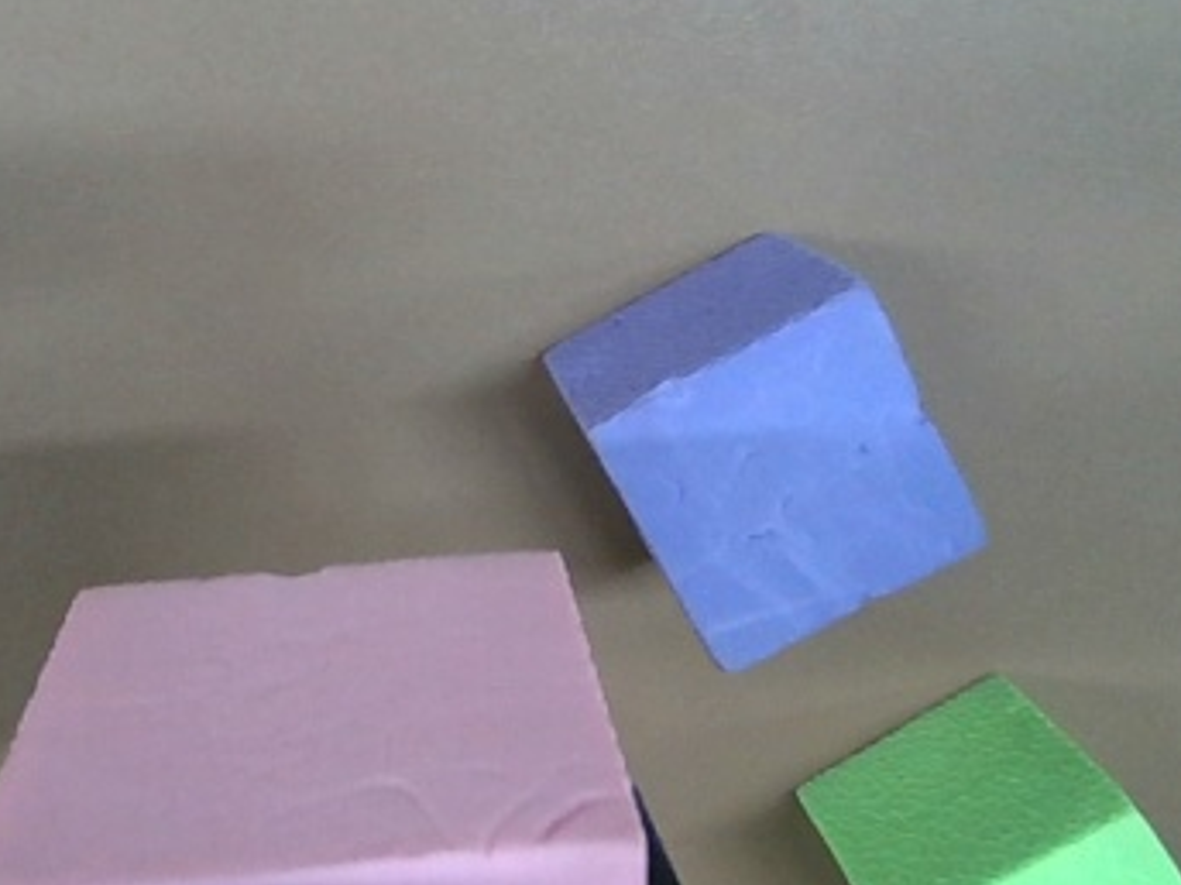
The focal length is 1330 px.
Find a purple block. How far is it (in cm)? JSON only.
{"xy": [767, 451], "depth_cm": 24.6}
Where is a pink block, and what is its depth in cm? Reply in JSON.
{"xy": [296, 773], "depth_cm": 12.4}
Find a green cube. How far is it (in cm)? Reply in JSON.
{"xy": [1017, 866], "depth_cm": 27.4}
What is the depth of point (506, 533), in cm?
31.0
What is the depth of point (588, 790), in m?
0.120
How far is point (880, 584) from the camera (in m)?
0.254
